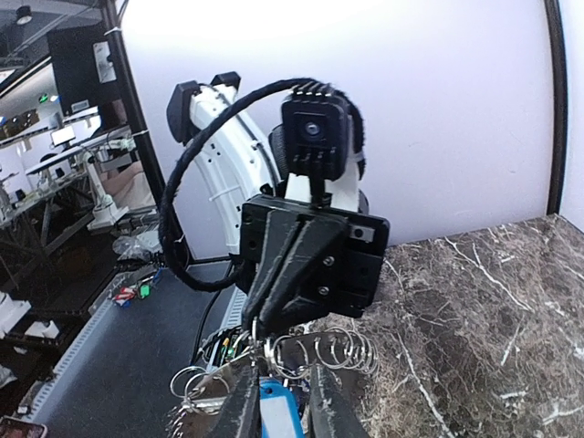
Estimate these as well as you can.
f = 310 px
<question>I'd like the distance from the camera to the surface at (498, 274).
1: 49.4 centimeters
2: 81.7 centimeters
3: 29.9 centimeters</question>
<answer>1</answer>
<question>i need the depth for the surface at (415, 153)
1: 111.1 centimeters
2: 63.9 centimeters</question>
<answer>2</answer>
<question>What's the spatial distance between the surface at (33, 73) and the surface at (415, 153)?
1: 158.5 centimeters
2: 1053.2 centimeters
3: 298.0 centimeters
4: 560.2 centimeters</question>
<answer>4</answer>
